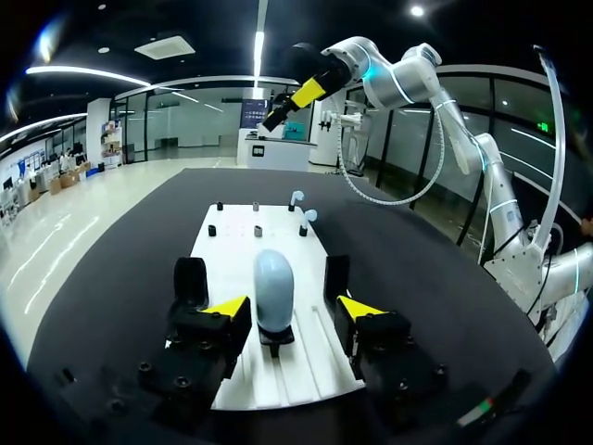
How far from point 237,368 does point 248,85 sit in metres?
4.941

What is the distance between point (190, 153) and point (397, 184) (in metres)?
4.500

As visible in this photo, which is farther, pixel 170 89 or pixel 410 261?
pixel 170 89

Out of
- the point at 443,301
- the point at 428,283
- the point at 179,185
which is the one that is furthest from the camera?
the point at 179,185

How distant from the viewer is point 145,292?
0.141 metres

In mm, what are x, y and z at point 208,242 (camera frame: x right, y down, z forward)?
(-120, 22, 235)

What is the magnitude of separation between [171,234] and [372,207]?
16.66 inches

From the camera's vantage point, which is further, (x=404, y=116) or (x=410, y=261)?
(x=404, y=116)

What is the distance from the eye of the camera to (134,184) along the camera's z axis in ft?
7.304

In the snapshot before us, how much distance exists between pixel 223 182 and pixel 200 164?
3567 millimetres

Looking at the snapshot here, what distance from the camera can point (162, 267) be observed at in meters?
0.179

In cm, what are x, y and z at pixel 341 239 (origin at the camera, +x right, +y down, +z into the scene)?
(6.3, 2.1, 28.8)

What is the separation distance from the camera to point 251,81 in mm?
3508

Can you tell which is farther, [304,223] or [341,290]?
[304,223]

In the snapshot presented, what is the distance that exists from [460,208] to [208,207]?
2699 mm

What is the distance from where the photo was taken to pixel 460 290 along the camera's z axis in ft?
0.619

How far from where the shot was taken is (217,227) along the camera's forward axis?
0.272 metres

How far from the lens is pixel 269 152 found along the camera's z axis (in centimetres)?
232.1

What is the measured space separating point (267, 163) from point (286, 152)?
287 mm

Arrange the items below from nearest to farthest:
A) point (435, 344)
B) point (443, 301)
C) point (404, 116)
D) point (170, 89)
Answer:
point (435, 344) → point (443, 301) → point (404, 116) → point (170, 89)

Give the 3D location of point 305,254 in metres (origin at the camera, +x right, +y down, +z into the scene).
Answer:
(0.007, 0.035, 0.239)

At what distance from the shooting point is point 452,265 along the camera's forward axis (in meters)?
0.246

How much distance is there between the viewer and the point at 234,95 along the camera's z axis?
3607mm
